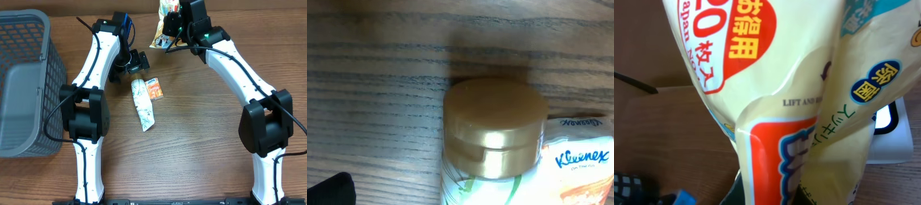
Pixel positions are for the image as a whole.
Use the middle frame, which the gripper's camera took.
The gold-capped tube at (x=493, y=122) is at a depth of 10 cm.
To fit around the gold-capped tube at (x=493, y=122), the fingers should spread 4 cm.
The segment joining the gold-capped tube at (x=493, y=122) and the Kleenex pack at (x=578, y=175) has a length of 7 cm.
